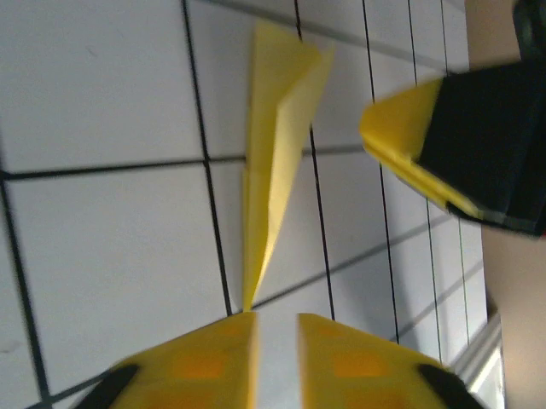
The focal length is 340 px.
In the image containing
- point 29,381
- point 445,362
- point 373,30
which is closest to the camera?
point 29,381

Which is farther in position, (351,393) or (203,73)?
(203,73)

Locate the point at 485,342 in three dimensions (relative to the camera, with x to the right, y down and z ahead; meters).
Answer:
(0.350, 0.223, 0.547)

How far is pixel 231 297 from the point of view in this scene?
0.215 m

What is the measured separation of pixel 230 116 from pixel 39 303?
0.144m

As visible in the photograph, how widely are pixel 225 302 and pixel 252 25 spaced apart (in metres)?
0.186

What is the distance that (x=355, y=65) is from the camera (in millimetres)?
313

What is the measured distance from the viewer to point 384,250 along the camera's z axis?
13.43 inches

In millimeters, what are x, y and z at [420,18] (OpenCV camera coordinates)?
(181, -229, 406)

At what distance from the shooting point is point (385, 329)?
1.114ft

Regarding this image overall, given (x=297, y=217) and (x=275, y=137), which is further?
(x=297, y=217)

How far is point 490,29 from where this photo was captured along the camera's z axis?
0.542 meters

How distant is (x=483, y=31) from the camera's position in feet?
1.805

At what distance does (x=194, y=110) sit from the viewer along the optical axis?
0.200 m

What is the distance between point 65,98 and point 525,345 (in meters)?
0.749

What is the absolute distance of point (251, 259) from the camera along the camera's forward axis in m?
0.223

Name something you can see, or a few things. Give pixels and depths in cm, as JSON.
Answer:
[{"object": "paper plane", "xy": [275, 145], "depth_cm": 23.4}]

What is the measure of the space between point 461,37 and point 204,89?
0.477 metres
